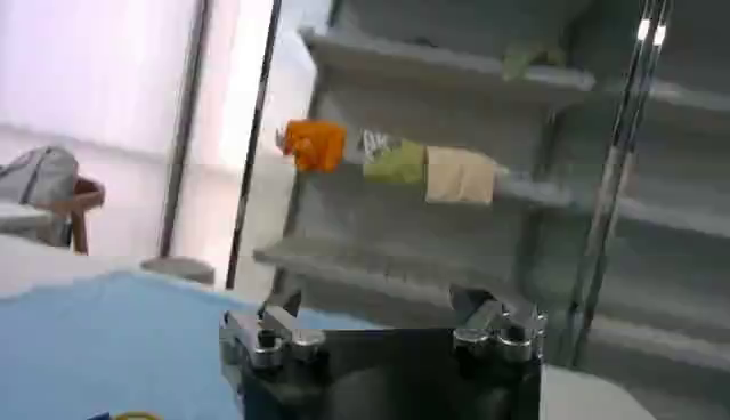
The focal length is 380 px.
dist the spot at (621,39) to the blue shirt at (104,337): 4.3 feet
the spot at (394,160)–the spot at (324,164) distance: 0.7 feet
the spot at (324,164) minus the blue shirt at (104,337) depth: 2.6 feet
